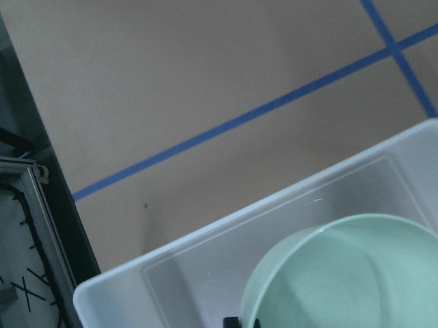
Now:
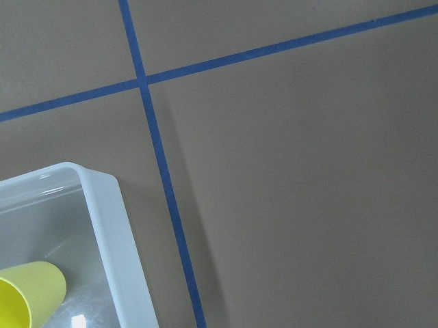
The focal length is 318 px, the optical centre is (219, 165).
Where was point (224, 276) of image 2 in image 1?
out of view
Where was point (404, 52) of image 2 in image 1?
out of view
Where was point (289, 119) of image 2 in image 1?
out of view
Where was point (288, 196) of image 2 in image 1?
out of view
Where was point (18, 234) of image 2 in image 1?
[307, 218]
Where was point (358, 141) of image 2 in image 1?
out of view
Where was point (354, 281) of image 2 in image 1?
out of view
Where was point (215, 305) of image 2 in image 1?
out of view
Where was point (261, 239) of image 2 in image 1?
out of view
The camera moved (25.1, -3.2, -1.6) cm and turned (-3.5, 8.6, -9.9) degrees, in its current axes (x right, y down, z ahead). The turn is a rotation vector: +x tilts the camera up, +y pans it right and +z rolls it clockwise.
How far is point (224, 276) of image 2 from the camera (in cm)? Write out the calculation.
Match in image 1: out of view, so can't triangulate
Depth by eye ≈ 34.6 cm
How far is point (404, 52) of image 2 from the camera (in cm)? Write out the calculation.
Match in image 1: out of view, so can't triangulate
Depth by eye ≈ 35.0 cm
